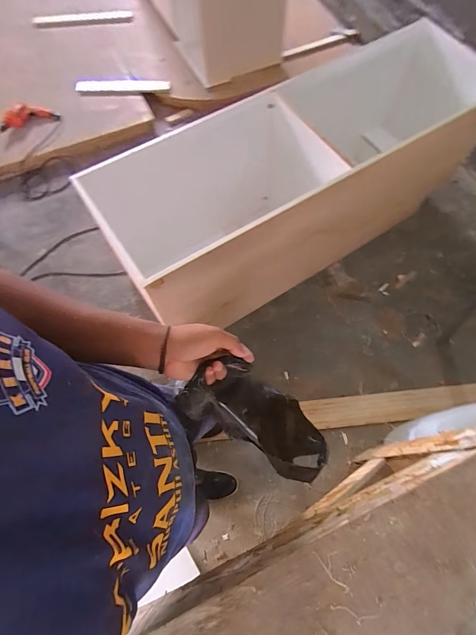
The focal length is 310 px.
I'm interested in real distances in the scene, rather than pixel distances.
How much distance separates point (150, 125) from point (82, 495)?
2.466m

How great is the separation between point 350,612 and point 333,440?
2.977 feet

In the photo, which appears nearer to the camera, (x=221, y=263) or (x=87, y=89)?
(x=221, y=263)

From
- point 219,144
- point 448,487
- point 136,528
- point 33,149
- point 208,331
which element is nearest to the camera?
point 136,528

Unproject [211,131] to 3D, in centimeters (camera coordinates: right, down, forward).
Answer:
(-8.7, -68.2, 136.2)

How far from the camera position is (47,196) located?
79.21 inches

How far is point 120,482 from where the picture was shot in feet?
0.825

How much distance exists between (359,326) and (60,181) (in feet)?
5.996

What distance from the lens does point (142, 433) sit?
12.57 inches

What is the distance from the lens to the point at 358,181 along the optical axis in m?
1.241

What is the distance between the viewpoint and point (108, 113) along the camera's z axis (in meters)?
2.323

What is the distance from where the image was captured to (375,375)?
1.419 m

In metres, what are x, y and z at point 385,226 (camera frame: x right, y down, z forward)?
(0.765, -0.441, 1.673)

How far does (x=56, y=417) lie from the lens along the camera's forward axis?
0.692 ft

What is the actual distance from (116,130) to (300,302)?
5.454 feet

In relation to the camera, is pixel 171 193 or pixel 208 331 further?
pixel 171 193

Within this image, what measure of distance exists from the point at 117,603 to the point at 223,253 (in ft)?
3.210

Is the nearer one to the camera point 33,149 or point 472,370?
point 472,370

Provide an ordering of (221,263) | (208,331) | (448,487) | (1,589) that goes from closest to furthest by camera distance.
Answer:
(1,589), (208,331), (448,487), (221,263)

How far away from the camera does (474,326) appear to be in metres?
1.534

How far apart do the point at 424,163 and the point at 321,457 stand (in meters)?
1.425

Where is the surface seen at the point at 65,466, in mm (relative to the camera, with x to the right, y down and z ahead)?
(-115, 102, 205)

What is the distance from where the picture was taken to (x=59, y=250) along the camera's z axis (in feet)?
6.118
